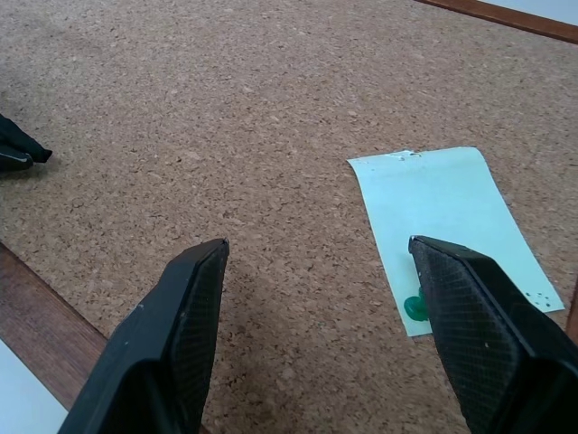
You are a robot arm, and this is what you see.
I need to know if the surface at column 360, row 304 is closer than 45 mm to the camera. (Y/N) N
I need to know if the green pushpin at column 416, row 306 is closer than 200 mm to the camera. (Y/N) Y
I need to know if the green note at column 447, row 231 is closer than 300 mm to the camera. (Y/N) Y
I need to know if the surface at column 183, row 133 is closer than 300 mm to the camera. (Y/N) Y
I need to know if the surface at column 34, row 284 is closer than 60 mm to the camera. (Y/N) N
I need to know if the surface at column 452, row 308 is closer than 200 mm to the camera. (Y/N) Y
